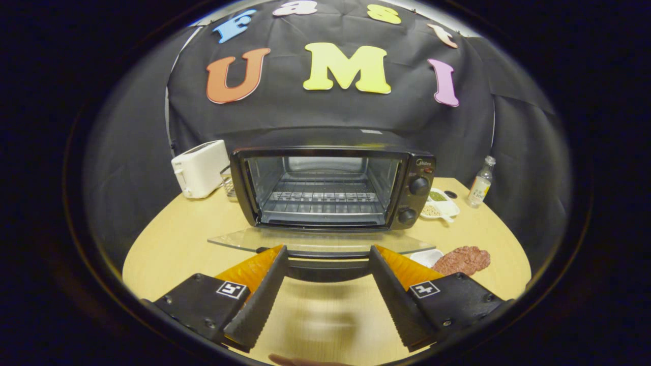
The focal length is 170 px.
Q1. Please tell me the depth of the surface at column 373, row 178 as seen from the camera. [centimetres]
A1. 39.4 cm from the camera.

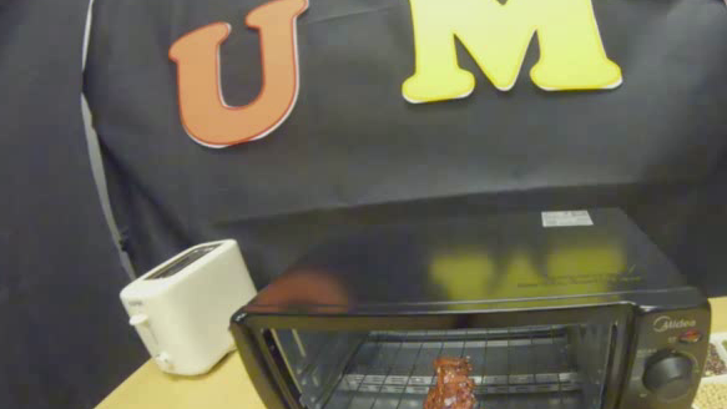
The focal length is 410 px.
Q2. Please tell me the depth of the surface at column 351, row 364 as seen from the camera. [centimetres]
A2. 39.9 cm from the camera.

